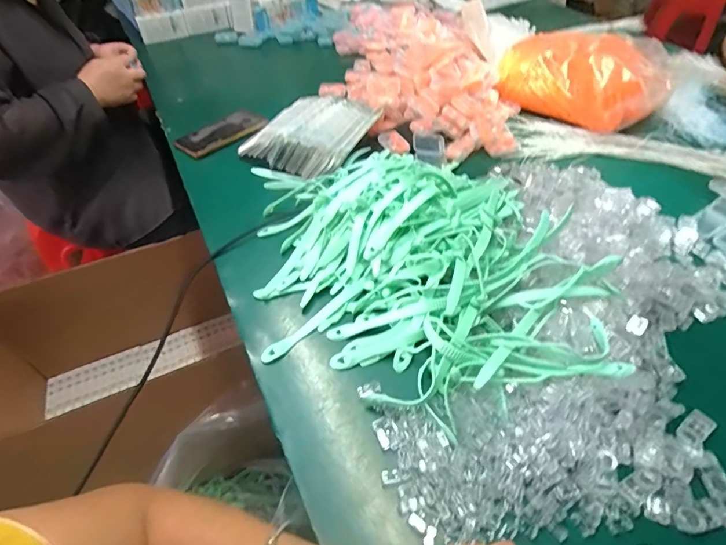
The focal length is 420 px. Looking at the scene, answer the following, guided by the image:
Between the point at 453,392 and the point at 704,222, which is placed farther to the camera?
the point at 704,222

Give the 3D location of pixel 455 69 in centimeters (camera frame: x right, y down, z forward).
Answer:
(18.0, -39.7, 81.4)

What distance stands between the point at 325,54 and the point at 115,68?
548 mm

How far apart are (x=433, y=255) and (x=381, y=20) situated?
0.82 metres

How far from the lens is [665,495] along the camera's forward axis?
34.9 cm

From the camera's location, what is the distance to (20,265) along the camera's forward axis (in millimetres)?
1364

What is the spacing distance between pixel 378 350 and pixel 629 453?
24.6 cm

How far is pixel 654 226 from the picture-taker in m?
0.56

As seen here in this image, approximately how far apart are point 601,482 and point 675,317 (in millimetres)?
231

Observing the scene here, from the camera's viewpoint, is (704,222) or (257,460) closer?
(704,222)

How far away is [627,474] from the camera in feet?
1.19

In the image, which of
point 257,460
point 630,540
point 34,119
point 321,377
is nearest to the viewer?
point 630,540

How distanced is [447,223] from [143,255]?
71.5 centimetres

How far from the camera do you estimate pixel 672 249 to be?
54.3 cm

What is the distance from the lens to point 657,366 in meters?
0.43

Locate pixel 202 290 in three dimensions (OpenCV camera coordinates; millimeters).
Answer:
(-421, 47, 1091)

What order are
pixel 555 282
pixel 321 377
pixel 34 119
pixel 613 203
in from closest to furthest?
pixel 321 377 < pixel 555 282 < pixel 613 203 < pixel 34 119

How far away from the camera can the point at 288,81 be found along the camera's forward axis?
47.05 inches

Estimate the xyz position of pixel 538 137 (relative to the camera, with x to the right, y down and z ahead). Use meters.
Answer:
(0.316, -0.242, 0.749)

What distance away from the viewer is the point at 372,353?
444 millimetres

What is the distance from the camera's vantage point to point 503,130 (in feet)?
2.44

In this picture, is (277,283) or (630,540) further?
(277,283)

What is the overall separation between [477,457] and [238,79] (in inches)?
44.93
